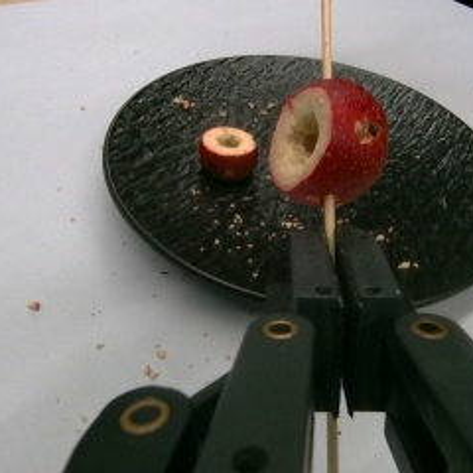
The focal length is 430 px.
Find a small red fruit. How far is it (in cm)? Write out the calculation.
Location: (328, 154)
Edge pixels: (328, 79), (328, 194)
Span in pixels = 194 - 79 = 115 px
True span ≈ 2.2 cm
Distance = focal length × true span / span in pixels = 430 × 2.2 / 115 = 8.2 cm
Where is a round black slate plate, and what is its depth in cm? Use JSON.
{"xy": [434, 211], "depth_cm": 21.7}
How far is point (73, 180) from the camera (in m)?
0.216
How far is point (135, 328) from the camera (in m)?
0.164
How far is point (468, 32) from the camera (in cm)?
45.4
